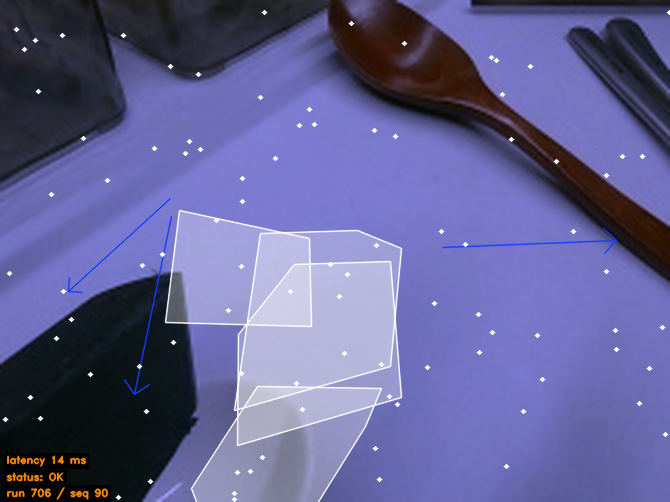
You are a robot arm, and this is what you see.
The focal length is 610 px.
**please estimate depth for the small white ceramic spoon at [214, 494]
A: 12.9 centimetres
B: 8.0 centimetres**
A

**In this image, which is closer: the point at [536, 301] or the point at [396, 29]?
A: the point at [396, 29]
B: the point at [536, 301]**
B

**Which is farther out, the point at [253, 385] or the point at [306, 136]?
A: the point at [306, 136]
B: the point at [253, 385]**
A

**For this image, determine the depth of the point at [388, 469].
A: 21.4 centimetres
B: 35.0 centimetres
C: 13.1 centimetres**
C

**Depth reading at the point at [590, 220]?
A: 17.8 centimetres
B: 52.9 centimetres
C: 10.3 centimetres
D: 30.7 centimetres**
A

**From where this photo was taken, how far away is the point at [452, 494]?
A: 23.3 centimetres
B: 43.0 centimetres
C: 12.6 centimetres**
C

